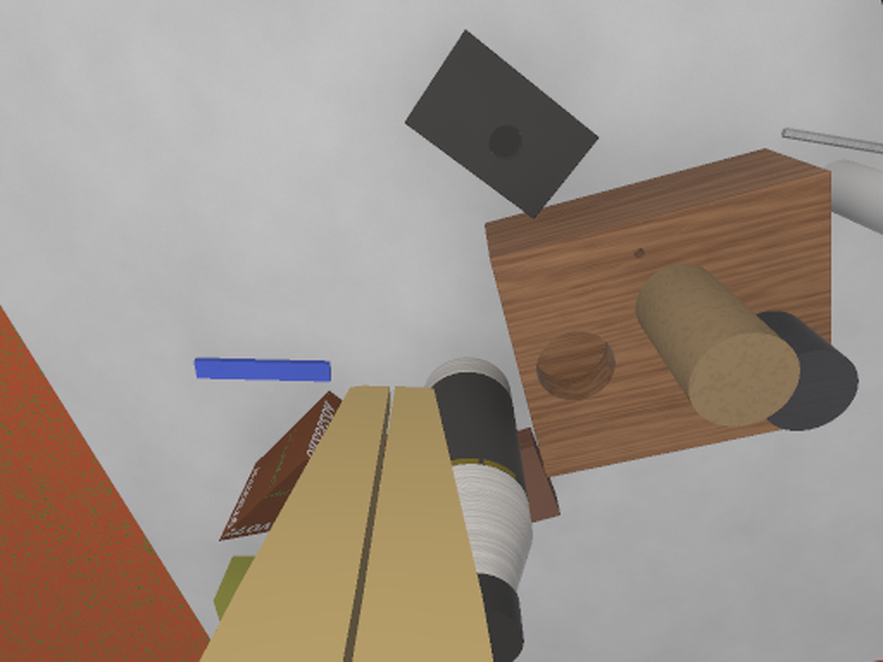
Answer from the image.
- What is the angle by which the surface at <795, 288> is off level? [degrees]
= 0
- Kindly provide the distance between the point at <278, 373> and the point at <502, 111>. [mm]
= 168
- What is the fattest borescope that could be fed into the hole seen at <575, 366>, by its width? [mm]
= 32
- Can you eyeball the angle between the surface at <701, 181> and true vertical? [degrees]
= 0
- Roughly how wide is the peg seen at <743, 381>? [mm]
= 32
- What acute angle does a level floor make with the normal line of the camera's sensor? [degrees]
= 64
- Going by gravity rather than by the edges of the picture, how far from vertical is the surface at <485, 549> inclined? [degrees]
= 19
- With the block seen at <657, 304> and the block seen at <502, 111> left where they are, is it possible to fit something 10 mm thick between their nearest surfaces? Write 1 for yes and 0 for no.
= 0
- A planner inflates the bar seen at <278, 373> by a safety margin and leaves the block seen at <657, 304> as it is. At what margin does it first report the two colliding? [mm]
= 92
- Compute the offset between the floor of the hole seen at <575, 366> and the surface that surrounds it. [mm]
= 18
